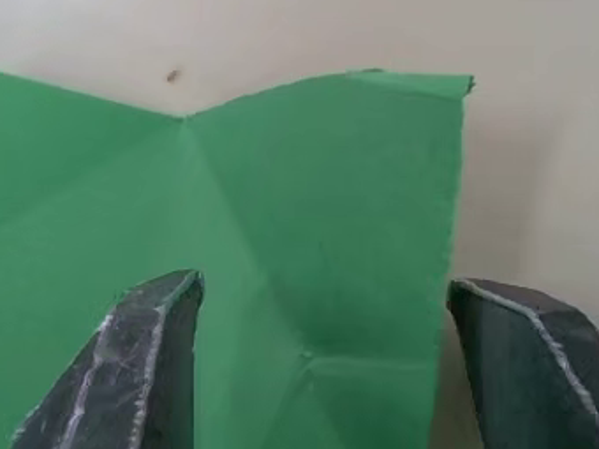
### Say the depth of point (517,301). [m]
0.084 m

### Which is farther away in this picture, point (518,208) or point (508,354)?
Point (518,208)

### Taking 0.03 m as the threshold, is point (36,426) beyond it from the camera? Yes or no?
Yes

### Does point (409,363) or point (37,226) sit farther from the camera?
Point (37,226)

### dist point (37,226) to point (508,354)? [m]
0.102 m

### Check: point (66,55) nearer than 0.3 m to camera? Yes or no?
Yes

